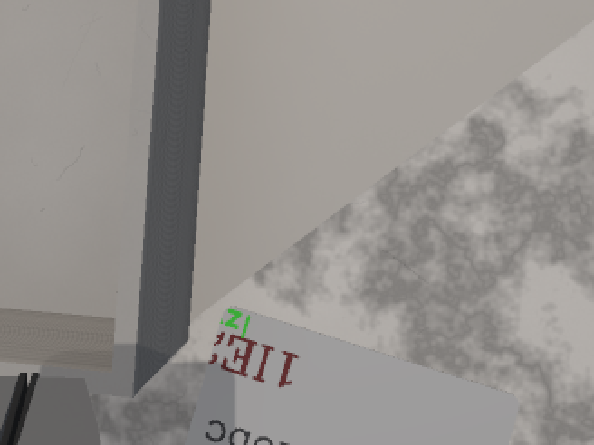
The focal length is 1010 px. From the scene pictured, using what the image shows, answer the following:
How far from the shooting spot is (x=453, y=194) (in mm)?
292

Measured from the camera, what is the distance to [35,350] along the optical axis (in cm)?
23.2

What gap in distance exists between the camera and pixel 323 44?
0.957 feet

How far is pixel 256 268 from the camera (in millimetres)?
295

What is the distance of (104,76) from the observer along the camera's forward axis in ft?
0.956

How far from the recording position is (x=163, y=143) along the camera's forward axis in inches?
9.03

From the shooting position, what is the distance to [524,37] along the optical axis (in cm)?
28.9

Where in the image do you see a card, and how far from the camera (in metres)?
(348, 442), 0.295 metres
